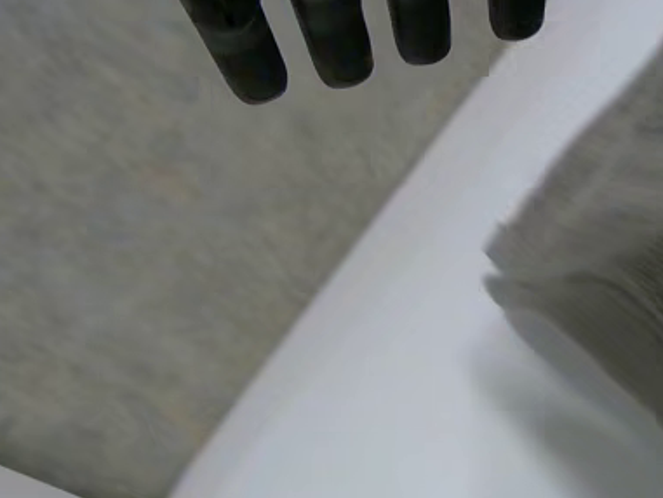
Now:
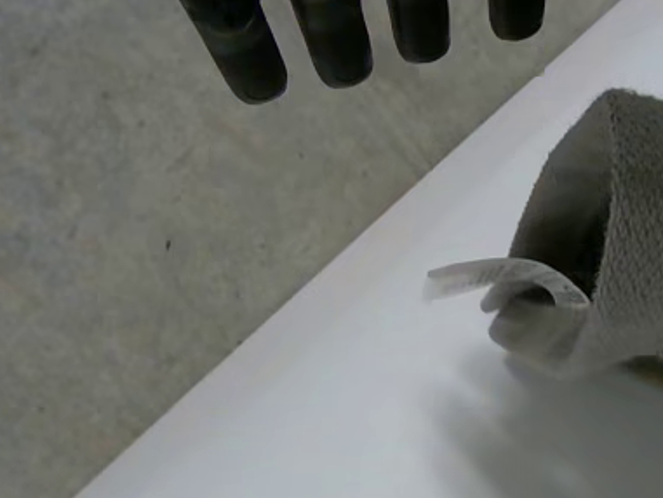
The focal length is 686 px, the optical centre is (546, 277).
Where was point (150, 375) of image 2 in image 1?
[306, 252]
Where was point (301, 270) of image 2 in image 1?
[422, 137]
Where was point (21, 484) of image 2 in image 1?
[218, 361]
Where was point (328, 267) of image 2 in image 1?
[446, 130]
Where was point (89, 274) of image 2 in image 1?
[238, 162]
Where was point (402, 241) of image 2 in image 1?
[526, 82]
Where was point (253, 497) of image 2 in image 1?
[478, 291]
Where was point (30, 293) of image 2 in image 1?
[192, 186]
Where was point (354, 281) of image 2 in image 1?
[487, 127]
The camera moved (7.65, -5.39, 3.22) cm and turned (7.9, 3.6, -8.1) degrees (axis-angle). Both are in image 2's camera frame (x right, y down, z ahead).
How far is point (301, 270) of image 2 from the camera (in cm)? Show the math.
Same point in image 1: (422, 137)
Lens distortion: small
Corrected for the turn = (422, 137) rotated by (-7.9, -3.6, 8.1) degrees = (394, 213)
Parallax in x = 394 - 301 = 93 px
Pixels from centre = 394 - 546 = -152 px
Depth = (focal length * move right - pixels from centre * move ahead) / parallax = (686 * 7.65 - (-152) * 3.22) / 93 = (5247.9 - (-489.44)) / 93 = 5737.34 / 93 = 61.7 cm
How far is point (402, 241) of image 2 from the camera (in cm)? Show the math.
Same point in image 1: (526, 82)
Lens distortion: small
Corrected for the turn = (526, 82) rotated by (-7.9, -3.6, 8.1) degrees = (504, 177)
Parallax in x = 504 - 402 = 102 px
Pixels from centre = 504 - 546 = -42 px
Depth = (focal length * move right - pixels from centre * move ahead) / parallax = (686 * 7.65 - (-42) * 3.22) / 102 = (5247.9 - (-135.24)) / 102 = 5383.14 / 102 = 52.8 cm
